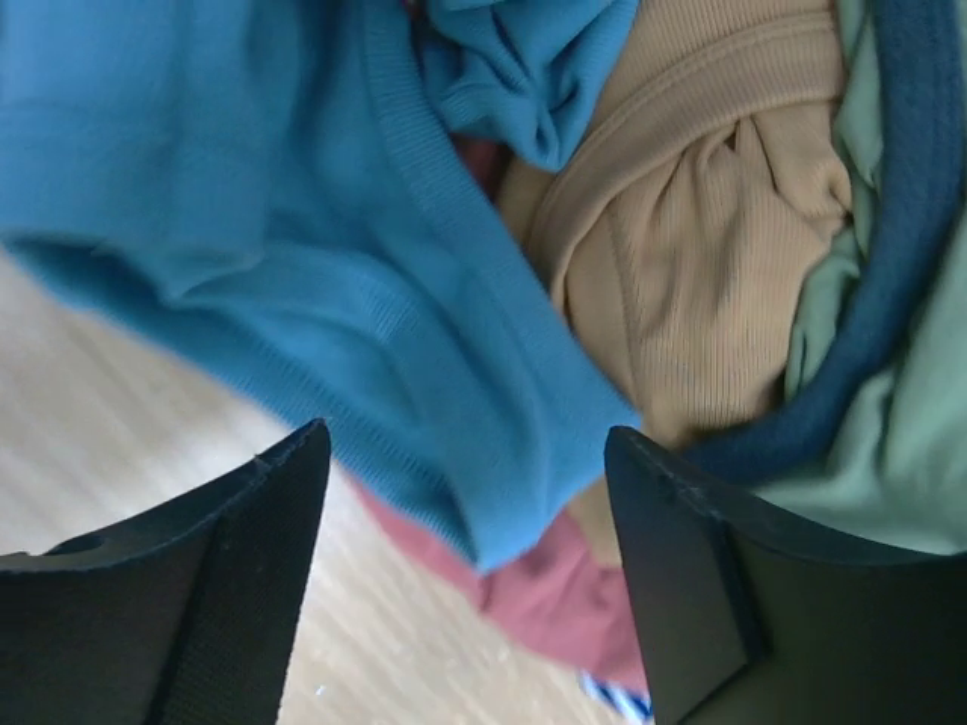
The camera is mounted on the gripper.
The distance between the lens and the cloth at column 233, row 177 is 11.6 centimeters.
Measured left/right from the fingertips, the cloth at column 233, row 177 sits 4.6 centimeters to the left.
